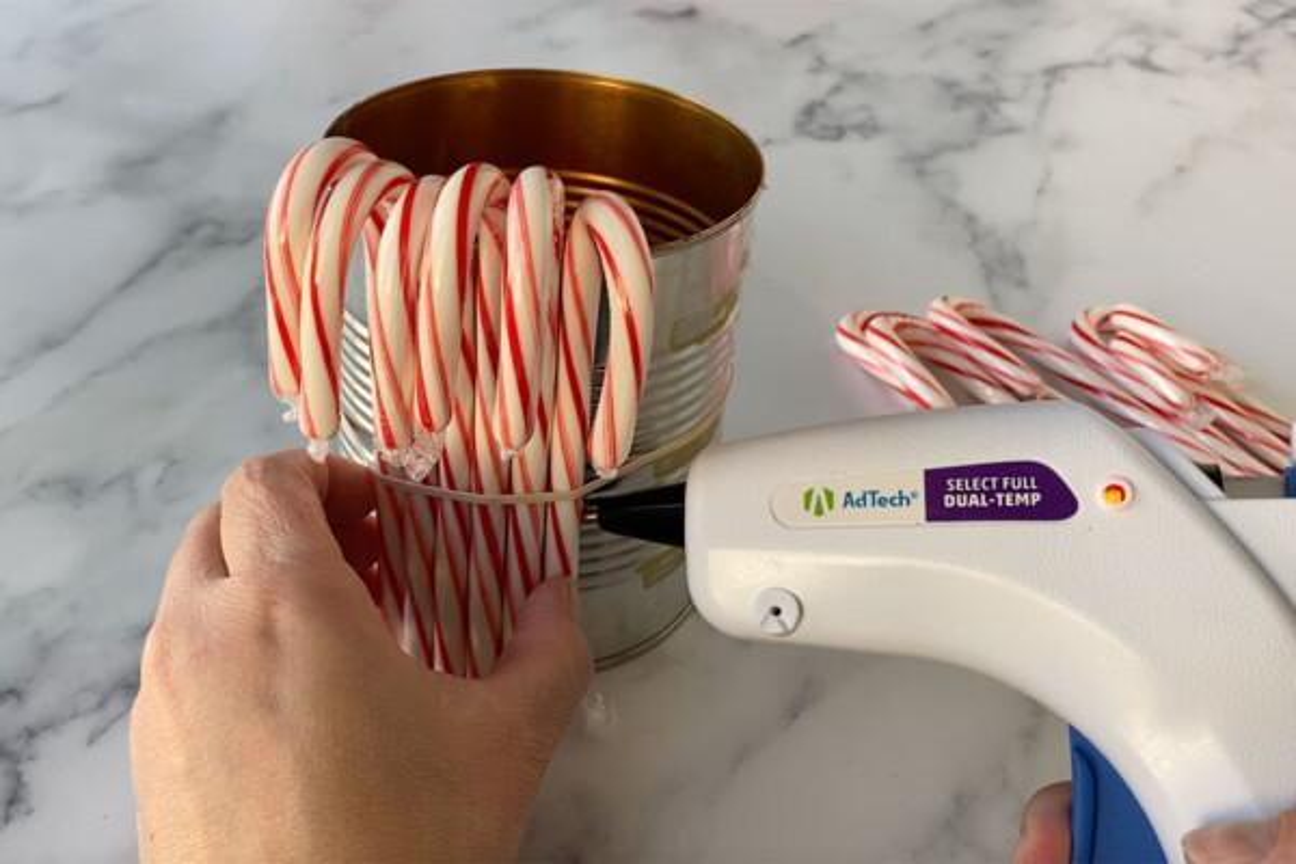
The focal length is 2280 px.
From the viewpoint of this photo, the glue gun nozzle at (644, 515) is 538 millimeters away.
In this photo, of the spot at pixel (223, 329) and the rubber band at (567, 495), the one closer to the camera is the rubber band at (567, 495).
The distance from the camera to the red and white striped candy cane at (454, 392) comes out to 513 millimeters.
Seen from the camera, the spot at pixel (1113, 679) lies at a depth of 501 millimeters.
The estimated depth of the spot at pixel (100, 711) from the camera is 587 millimeters.
Judging by eye, the spot at pixel (1055, 636) is 506 millimeters from the camera.
The glue gun nozzle at (644, 515) and the rubber band at (567, 495) are 19 millimeters apart.
